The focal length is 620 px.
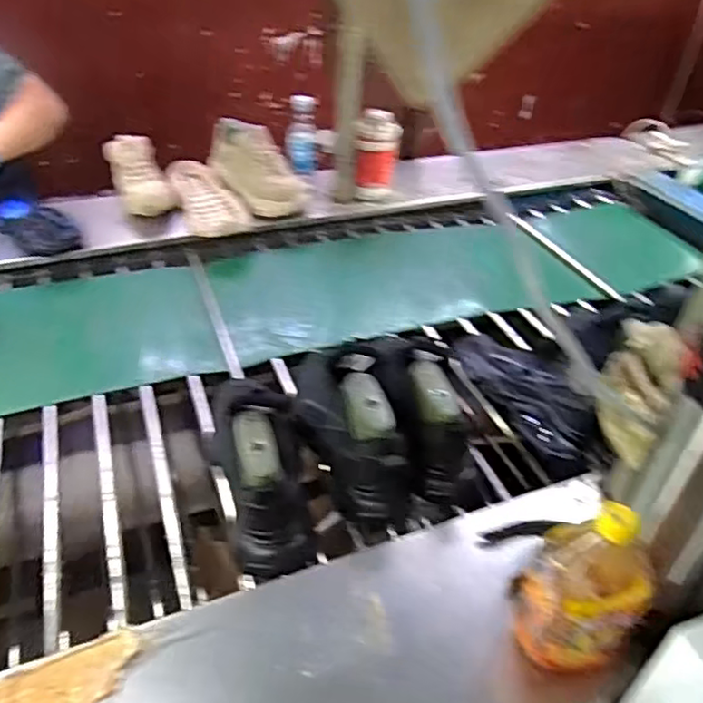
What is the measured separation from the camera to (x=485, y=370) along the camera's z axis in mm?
969

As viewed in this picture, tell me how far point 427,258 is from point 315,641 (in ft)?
3.438

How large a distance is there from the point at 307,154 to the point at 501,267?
0.562 metres

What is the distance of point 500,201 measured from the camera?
1750 mm

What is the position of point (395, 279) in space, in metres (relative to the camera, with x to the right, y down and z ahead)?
(0.103, -0.169, 1.474)

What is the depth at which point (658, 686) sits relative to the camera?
556 millimetres

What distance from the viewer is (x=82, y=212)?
1.400 m

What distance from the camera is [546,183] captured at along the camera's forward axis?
1813 millimetres

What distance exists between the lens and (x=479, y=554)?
0.757 metres

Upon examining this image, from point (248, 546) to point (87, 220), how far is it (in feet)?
3.177

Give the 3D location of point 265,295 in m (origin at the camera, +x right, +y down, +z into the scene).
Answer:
(-0.188, -0.123, 1.363)

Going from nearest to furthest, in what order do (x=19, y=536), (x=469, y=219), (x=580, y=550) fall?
(x=580, y=550)
(x=19, y=536)
(x=469, y=219)

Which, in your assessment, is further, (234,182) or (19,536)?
(234,182)

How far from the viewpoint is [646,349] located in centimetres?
71.1

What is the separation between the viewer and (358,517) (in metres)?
0.791

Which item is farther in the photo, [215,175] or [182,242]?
[215,175]

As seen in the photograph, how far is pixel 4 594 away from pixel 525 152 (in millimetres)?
1743

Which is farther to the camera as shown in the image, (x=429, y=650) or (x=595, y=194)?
(x=595, y=194)

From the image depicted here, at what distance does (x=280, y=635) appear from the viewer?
64.1 cm

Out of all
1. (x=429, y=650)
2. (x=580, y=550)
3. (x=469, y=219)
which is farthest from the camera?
(x=469, y=219)

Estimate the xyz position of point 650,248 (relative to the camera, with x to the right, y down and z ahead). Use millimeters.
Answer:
(712, -246, 1485)

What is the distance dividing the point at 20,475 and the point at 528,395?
1.034 metres

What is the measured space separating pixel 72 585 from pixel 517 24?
1.236 m
